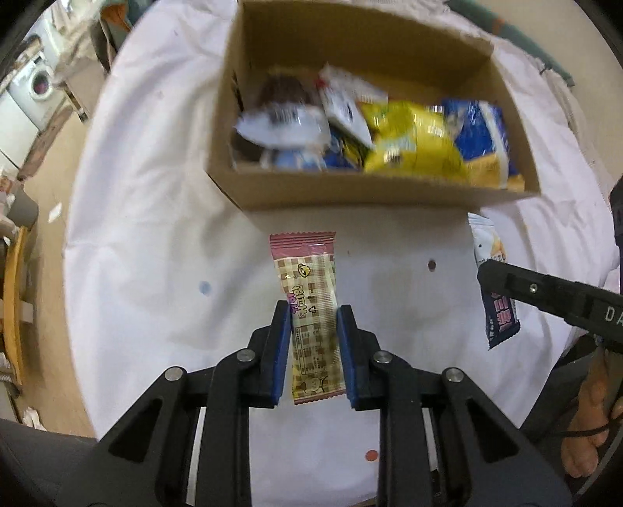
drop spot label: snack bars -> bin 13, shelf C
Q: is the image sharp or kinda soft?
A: It's a bit soft, with the items in the box looking slightly blurry.
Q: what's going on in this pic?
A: A black two-jaw gripper with blue pads is at a checked snack bar on a white-covered table, with a cardboard box of packaged items behind it and another wrapped bar off to the right.
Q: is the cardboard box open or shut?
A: open at the top
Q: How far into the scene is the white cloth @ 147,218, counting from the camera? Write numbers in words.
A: one hundred eighty-nine millimetres
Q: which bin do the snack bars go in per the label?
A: The label says bin 13.
